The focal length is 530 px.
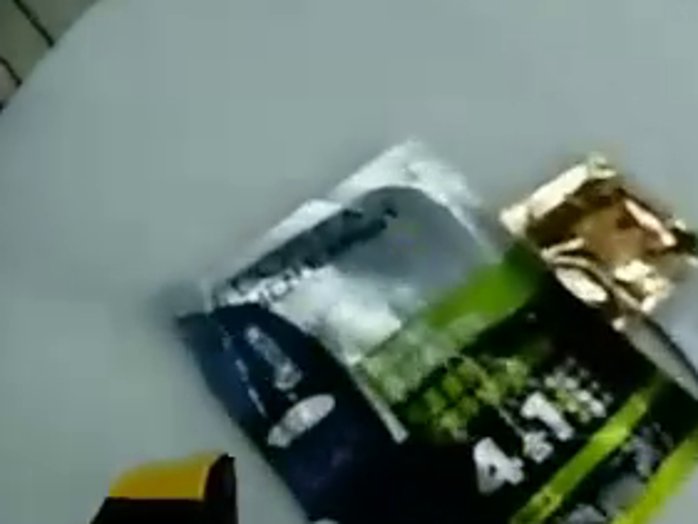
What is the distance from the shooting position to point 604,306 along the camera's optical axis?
16.2 cm

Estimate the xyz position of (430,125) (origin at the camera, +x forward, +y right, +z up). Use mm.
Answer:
(221, 34, 59)

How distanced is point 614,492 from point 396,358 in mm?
78

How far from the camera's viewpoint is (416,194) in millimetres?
197

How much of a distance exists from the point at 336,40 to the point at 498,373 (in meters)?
0.19

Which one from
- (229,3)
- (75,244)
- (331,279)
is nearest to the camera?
(331,279)

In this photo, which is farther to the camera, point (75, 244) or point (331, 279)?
point (75, 244)

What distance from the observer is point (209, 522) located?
0.08m

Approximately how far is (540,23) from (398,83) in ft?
0.32

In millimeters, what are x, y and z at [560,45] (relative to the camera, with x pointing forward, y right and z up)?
(246, 107, 116)

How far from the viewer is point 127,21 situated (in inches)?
12.18

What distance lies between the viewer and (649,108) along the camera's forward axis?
0.22 meters

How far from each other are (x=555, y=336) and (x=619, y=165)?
9.0 cm

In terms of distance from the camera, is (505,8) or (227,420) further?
(505,8)

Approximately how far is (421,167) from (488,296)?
6.4cm

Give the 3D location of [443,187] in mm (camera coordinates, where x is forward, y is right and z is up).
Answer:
(199, 36, 29)

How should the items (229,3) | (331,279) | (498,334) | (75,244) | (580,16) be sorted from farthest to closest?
(229,3) → (580,16) → (75,244) → (331,279) → (498,334)

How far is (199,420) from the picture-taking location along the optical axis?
0.539 ft

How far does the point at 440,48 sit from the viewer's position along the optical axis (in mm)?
251

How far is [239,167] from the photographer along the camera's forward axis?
22.0 cm

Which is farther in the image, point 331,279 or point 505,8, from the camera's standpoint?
point 505,8

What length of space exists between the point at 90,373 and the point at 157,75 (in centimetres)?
16.5

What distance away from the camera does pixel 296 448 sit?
0.500 ft
